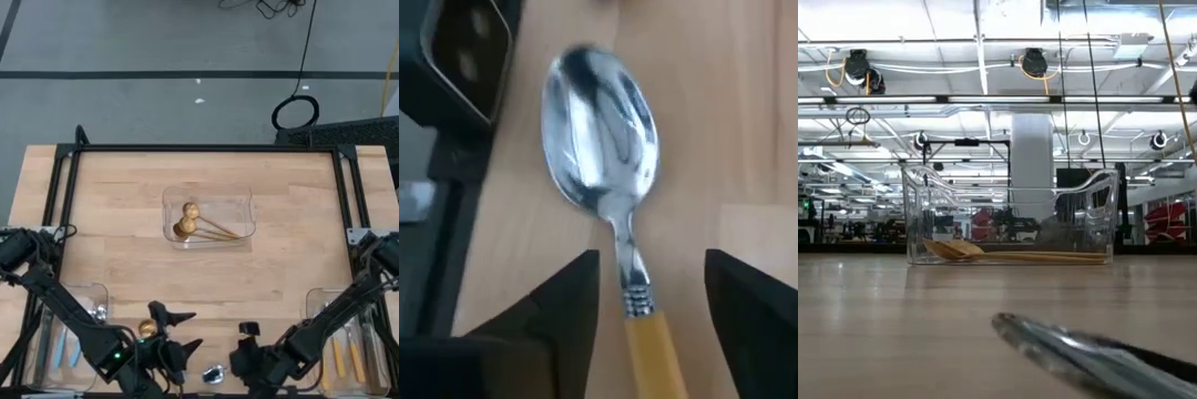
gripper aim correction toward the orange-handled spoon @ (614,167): Left by 0.5 in, then up by 0.8 in
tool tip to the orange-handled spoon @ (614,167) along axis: 1.2 in
